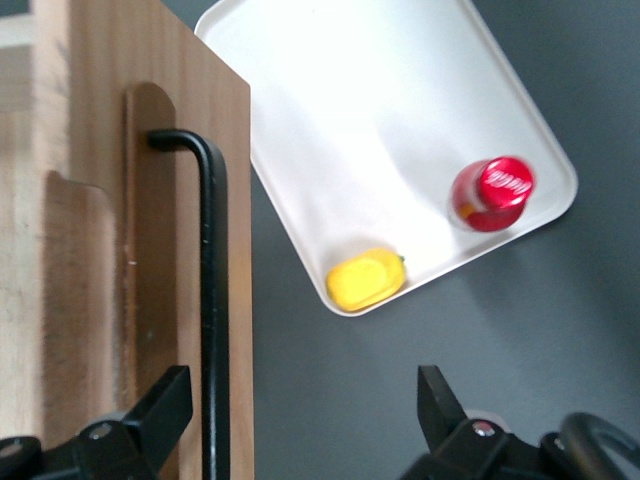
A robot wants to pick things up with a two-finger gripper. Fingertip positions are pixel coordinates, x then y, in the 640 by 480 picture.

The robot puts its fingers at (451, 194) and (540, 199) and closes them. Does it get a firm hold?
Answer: Yes

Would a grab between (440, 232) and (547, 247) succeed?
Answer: No

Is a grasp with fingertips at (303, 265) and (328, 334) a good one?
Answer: No

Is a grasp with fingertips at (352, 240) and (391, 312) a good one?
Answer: Yes

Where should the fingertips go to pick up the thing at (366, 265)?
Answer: [[354, 245], [380, 309]]

